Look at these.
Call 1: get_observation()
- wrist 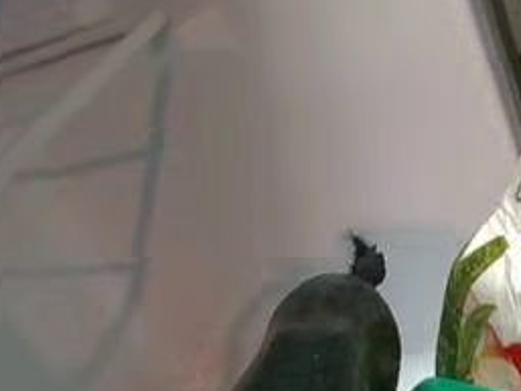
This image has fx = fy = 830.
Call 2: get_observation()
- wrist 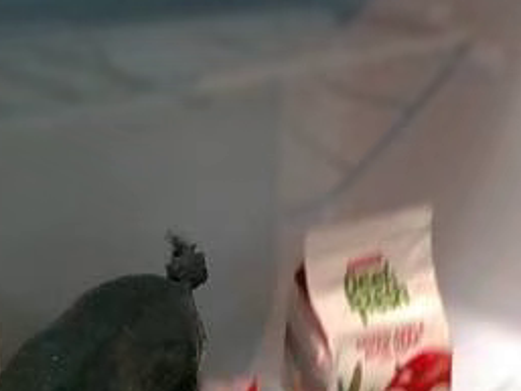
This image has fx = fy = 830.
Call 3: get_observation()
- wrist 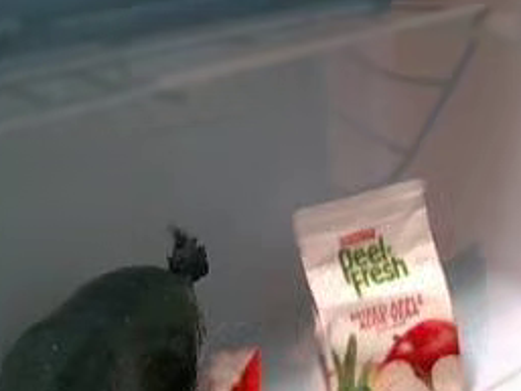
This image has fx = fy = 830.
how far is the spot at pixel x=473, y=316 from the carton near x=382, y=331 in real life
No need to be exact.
~124 millimeters

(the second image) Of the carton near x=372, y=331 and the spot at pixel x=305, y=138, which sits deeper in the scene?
The spot at pixel x=305, y=138 sits farther back.

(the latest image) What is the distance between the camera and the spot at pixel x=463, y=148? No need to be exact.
Roughly 535 millimeters.

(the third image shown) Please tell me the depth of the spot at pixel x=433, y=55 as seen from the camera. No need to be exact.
About 526 millimeters from the camera.

